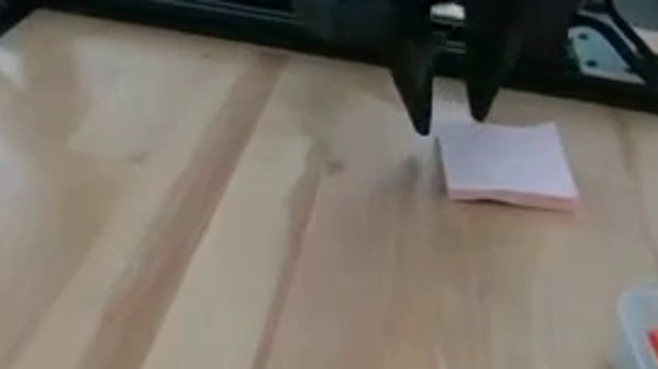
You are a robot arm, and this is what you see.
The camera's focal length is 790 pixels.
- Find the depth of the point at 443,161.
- 460 mm
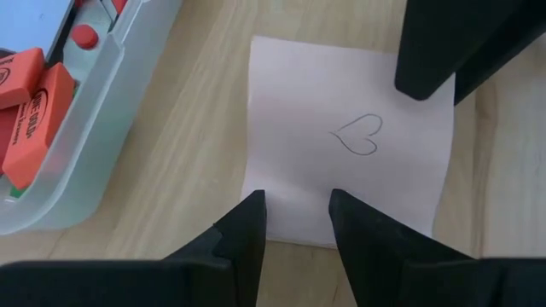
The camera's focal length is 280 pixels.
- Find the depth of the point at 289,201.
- 96 mm
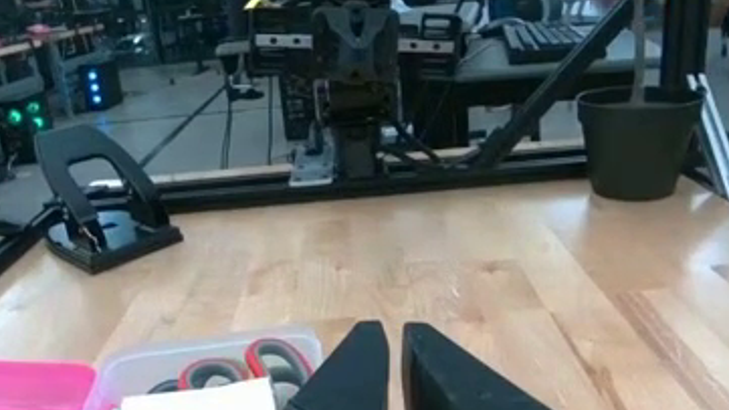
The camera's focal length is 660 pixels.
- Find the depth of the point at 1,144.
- 4145 mm
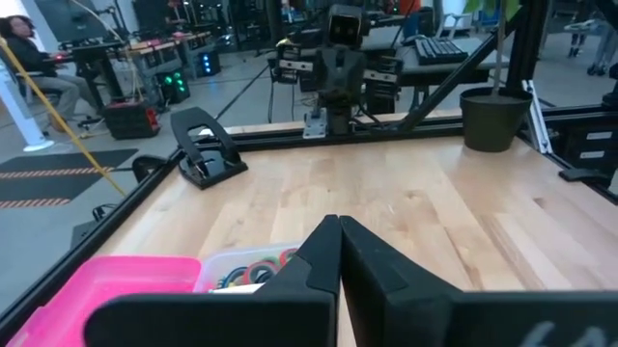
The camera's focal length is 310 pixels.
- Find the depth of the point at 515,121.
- 541 mm
